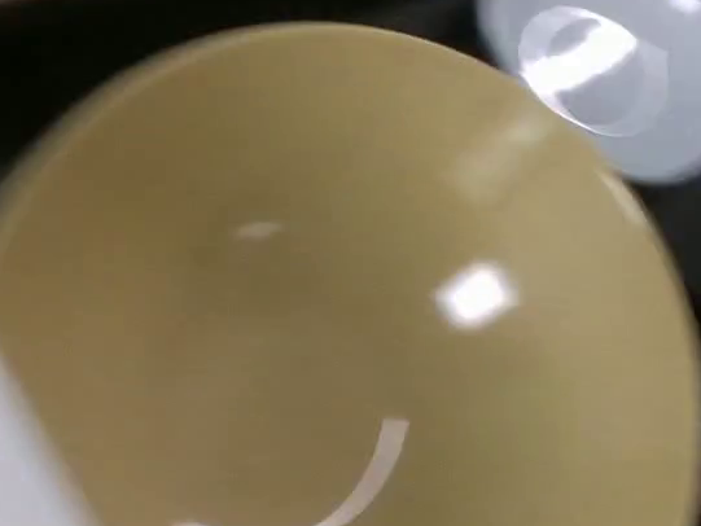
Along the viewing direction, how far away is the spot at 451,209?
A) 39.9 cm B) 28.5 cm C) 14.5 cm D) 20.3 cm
A)
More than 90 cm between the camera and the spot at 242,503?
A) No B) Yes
A)
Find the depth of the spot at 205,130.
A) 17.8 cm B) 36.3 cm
B)
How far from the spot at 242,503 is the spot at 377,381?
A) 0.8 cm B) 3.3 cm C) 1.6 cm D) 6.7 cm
D)
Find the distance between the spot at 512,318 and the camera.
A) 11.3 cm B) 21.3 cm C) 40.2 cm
C)
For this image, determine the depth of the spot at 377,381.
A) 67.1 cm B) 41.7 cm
B)
